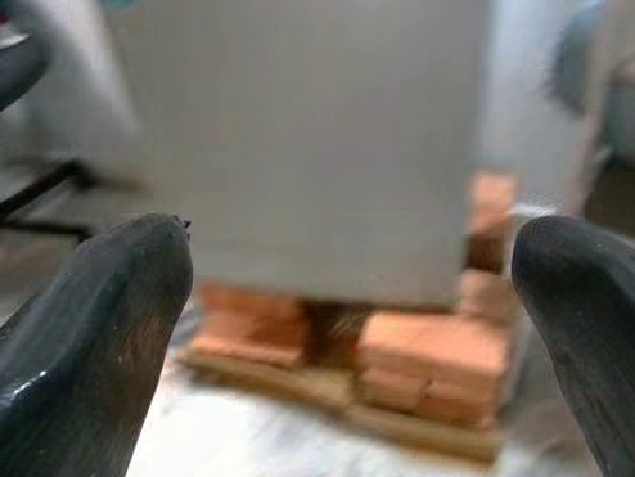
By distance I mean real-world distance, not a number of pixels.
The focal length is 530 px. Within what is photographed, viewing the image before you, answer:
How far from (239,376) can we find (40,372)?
36.05 inches

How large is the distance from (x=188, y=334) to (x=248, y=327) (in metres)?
0.120

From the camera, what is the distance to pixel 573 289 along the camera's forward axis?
3.25 inches

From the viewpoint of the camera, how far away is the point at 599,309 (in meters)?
0.076

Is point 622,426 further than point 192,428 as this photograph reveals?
No

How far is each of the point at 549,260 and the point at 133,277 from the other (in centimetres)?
6.8

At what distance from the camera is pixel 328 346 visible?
884 mm

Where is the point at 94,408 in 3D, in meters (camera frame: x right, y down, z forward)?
(-0.028, 0.021, 0.066)

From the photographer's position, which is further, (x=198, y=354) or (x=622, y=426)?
(x=198, y=354)

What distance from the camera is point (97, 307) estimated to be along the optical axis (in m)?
0.066

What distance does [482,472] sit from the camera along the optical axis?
33.50 inches

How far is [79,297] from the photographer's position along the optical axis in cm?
6.7

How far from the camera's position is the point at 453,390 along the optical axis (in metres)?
0.784

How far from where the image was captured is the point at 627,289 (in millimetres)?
72

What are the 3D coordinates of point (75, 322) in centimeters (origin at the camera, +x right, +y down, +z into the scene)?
(-2.9, 1.0, 6.3)

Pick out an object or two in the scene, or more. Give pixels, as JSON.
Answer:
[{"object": "fridge", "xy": [306, 85]}]

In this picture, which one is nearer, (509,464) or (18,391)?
(18,391)

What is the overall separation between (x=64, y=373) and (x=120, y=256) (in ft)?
0.066
